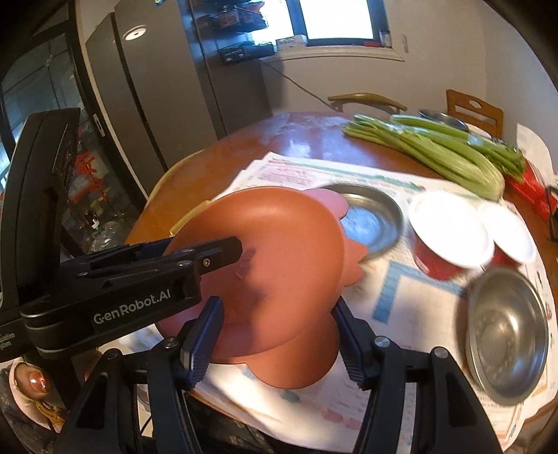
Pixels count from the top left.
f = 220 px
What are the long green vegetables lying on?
The long green vegetables are lying on the table.
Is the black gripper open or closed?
Open, fingers apart
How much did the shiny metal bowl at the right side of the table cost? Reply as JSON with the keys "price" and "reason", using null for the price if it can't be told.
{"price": null, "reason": "The photo does not show what the bowl cost, so I can't tell."}
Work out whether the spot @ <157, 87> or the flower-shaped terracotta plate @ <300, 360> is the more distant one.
spot @ <157, 87>
